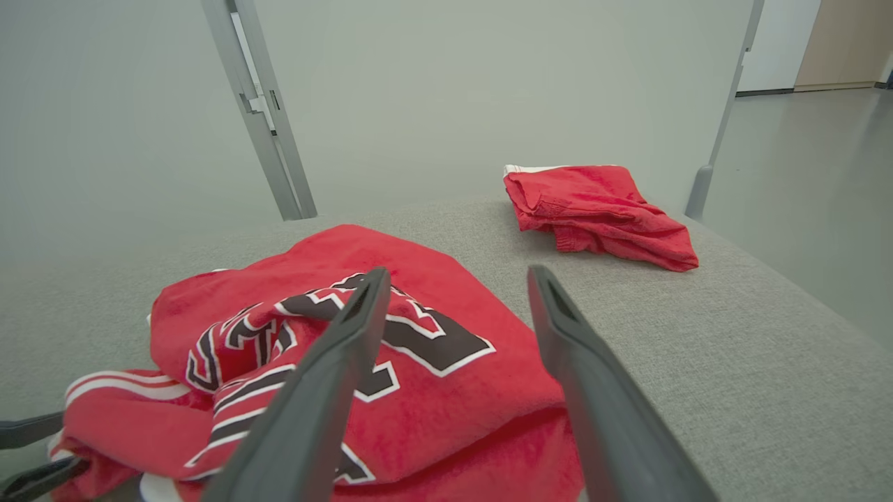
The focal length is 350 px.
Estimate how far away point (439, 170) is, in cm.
75.0
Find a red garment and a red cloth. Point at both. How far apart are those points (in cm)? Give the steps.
Red garment: pixel (457, 434), depth ~ 14.6 cm
Red cloth: pixel (581, 203), depth ~ 29.6 cm
Difference in the image plane ~ 16.3 cm
Depth difference = 29.6 - 14.6 = 15.0 cm
Straight-line distance = sqrt(difference in the image plane**2 + depth difference**2) = sqrt(16.3**2 + 15.0**2) = 22.2 cm
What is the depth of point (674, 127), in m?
0.775
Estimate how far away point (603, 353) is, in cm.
7.4
